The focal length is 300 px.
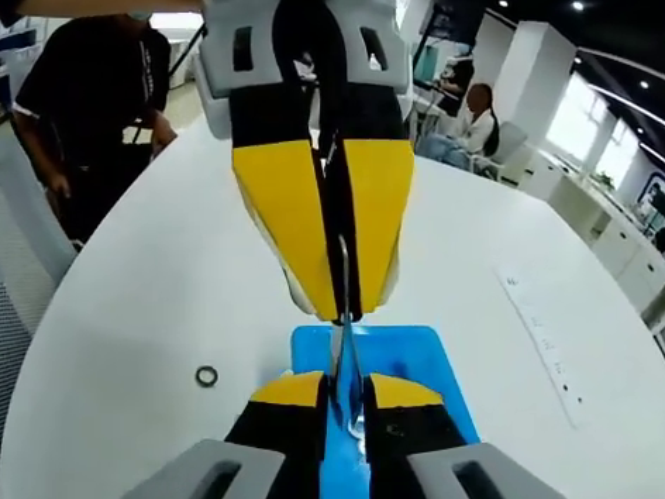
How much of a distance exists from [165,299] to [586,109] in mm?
5855

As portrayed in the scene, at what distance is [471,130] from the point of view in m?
1.97

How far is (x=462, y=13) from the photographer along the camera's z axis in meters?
1.23

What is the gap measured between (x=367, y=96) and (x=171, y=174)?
1.397 ft

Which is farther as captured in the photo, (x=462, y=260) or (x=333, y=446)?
(x=462, y=260)

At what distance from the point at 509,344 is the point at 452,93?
1.84 m

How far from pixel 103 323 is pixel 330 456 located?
0.22 metres

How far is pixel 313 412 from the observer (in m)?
0.08

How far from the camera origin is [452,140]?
6.651 feet

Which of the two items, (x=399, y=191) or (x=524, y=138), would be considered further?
(x=524, y=138)

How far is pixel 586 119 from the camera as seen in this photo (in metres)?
3.32

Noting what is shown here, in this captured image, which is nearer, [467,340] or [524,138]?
[467,340]

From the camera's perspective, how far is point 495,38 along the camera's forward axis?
10.223 ft

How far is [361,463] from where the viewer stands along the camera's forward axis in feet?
0.59

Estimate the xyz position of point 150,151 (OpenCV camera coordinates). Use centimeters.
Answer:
(-54.5, -28.3, 73.0)

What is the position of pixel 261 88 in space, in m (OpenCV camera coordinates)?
(-0.021, -0.047, 0.076)

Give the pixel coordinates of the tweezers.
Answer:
(343, 375)

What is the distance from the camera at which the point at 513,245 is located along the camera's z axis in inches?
20.96
